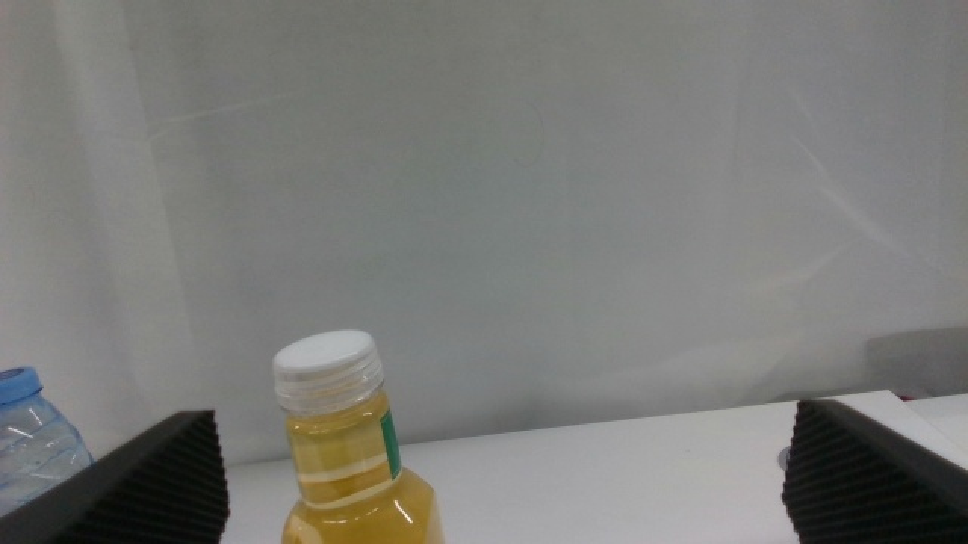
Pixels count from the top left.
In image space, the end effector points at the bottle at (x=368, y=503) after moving down.
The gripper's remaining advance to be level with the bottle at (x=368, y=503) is 10.3 cm.
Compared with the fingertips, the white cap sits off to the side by 6.0 cm to the left.
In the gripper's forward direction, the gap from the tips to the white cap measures 11.1 cm.
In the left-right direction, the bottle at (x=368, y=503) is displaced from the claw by 4.7 cm to the left.
